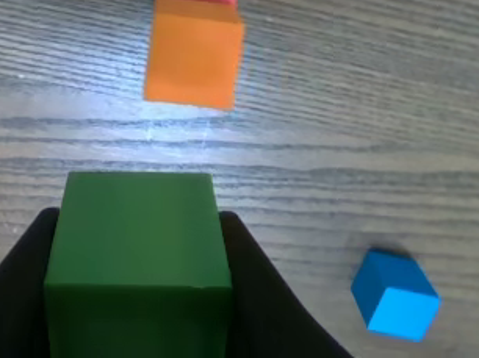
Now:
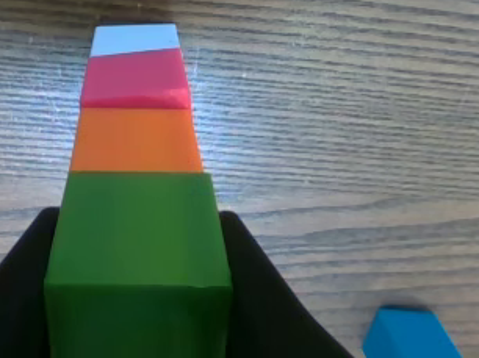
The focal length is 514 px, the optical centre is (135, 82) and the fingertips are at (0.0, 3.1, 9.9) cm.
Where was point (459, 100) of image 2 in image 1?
[445, 61]
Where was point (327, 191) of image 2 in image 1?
[332, 132]
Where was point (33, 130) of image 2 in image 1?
[98, 49]
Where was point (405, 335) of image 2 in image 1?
[390, 280]
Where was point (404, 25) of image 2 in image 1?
out of view
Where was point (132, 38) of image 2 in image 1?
out of view
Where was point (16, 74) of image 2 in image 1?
[92, 0]
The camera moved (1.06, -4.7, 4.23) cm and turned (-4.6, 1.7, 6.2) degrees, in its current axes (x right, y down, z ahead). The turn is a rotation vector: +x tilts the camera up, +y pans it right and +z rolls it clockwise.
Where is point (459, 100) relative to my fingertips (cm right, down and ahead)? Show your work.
Match in image 1: (445, 61)
Lens distortion: small
Corrected for the turn = (445, 61) rotated by (4.6, -1.7, -6.2) degrees = (421, -12)
Shift in y = -12 - 100 = -112 px
Pixels from centre = -12 - 82 = -94 px
Depth = (focal length * move down - pixels from centre * move ahead) / shift = (514 * (-4.7) - (-94) * 4.23) / (-112) = (-2415.8 - (-397.62)) / (-112) = -2018.18 / (-112) = 18.0 cm
Right of the camera = (x - centre x) * depth / focal length = (459 - 135) * 18.0 / 514 = 11.3 cm
Down from the camera = (y - centre y) * depth / focal length = (100 - 82) * 18.0 / 514 = 0.6 cm
Offset = (right, down, depth) - fingertips = (11.3, 0.6, 18.0) - (0.0, 3.1, 9.9) = (11.3, -2.5, 8.1) cm
Between the fingers? no
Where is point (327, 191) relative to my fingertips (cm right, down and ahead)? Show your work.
Match in image 1: (332, 132)
Lens distortion: small
Corrected for the turn = (332, 132) rotated by (4.6, -1.7, -6.2) degrees = (316, 70)
Shift in y = 70 - 191 = -121 px
Pixels from centre = 70 - 82 = -12 px
Depth = (focal length * move down - pixels from centre * move ahead) / shift = (514 * (-4.7) - (-12) * 4.23) / (-121) = (-2415.8 - (-50.76)) / (-121) = -2365.04 / (-121) = 19.5 cm
Right of the camera = (x - centre x) * depth / focal length = (327 - 135) * 19.5 / 514 = 7.3 cm
Down from the camera = (y - centre y) * depth / focal length = (191 - 82) * 19.5 / 514 = 4.1 cm
Offset = (right, down, depth) - fingertips = (7.3, 4.1, 19.5) - (0.0, 3.1, 9.9) = (7.3, 1.0, 9.6) cm
Between the fingers? no
